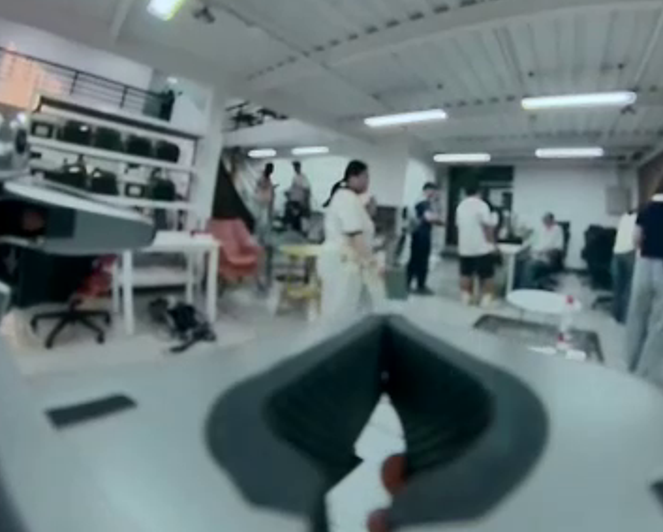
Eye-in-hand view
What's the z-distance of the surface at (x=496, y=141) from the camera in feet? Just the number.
15.2
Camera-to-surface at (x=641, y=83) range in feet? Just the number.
5.3
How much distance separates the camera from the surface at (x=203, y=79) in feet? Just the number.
10.7
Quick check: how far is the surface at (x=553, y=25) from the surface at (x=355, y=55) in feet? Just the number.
6.2
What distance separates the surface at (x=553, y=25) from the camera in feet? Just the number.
4.4
